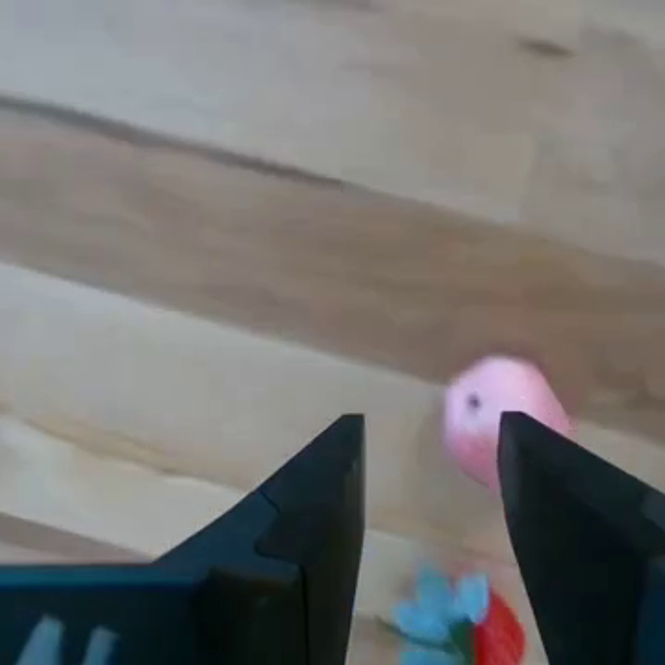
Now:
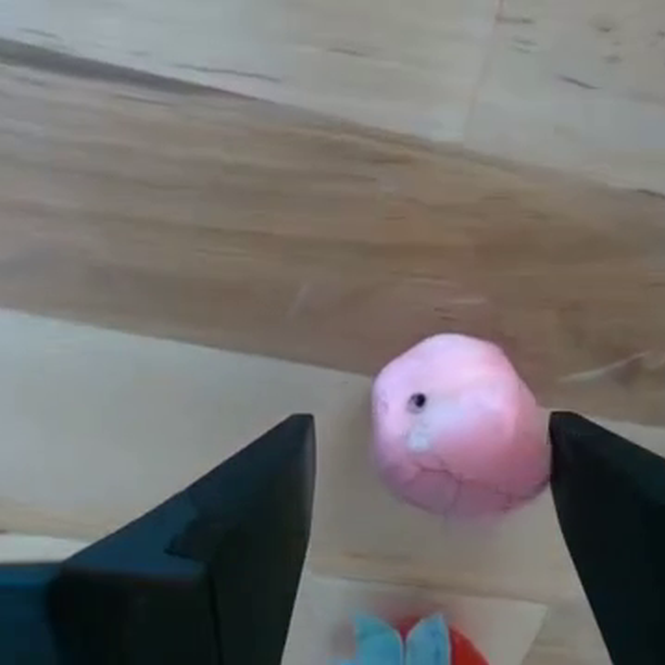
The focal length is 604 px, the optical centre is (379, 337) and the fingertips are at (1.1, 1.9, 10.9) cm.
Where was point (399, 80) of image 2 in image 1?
[472, 180]
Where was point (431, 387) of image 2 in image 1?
[484, 395]
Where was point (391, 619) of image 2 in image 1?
[444, 571]
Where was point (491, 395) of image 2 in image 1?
[525, 399]
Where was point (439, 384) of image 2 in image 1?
[490, 393]
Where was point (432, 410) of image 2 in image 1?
[484, 412]
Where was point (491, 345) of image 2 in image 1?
[532, 366]
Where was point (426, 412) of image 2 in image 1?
[480, 413]
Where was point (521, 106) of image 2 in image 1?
[558, 200]
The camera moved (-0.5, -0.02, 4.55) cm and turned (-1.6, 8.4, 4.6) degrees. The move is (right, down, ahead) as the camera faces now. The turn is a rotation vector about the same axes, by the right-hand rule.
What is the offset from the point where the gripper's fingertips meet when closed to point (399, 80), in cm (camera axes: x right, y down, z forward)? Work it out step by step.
In image 1: (472, 180)
Lens distortion: small
With the camera's turn undone = (472, 180) rotated by (1.6, -8.4, -4.6) degrees = (370, 160)
Shift in y = 160 − 80 = 80 px
Pixels from centre = 160 − 337 = -177 px
Depth = (focal length × move down − pixels from centre × move ahead) ÷ shift = (604 × (-0.02) − (-177) × 4.55) ÷ 80 = (-12.08 − (-805.35)) ÷ 80 = 793.27 ÷ 80 = 9.9 cm
Right of the camera = (x − centre x) × depth ÷ focal length = (399 − 379) × 9.9 ÷ 604 = 0.3 cm
Down from the camera = (y − centre y) × depth ÷ focal length = (80 − 337) × 9.9 ÷ 604 = -4.2 cm
From the fingertips = (right, down, depth) − fingertips = (0.3, -4.2, 9.9) − (1.1, 1.9, 10.9) = (-0.8, -6.1, -1.0) cm
If I closed now, would that point be between the fingertips? no
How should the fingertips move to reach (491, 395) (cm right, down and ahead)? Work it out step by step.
In image 1: (525, 399)
Lens distortion: small
With the camera's turn undone = (525, 399) rotated by (1.6, -8.4, -4.6) degrees = (437, 373)
Shift in x = 437 − 491 = -54 px
Pixels from centre = 437 − 379 = 58 px
Depth = (focal length × move right − pixels from centre × move ahead) ÷ shift = (604 × (-0.5) − 58 × 4.55) ÷ (-54) = (-302 − 263.9) ÷ (-54) = -565.9 ÷ (-54) = 10.5 cm
Right of the camera = (x − centre x) × depth ÷ focal length = (491 − 379) × 10.5 ÷ 604 = 1.9 cm
Down from the camera = (y − centre y) × depth ÷ focal length = (395 − 337) × 10.5 ÷ 604 = 1.0 cm
From the fingertips = (right, down, depth) − fingertips = (1.9, 1.0, 10.5) − (1.1, 1.9, 10.9) = (0.8, -0.9, -0.4) cm
If I closed now, would that point be between the fingertips? yes
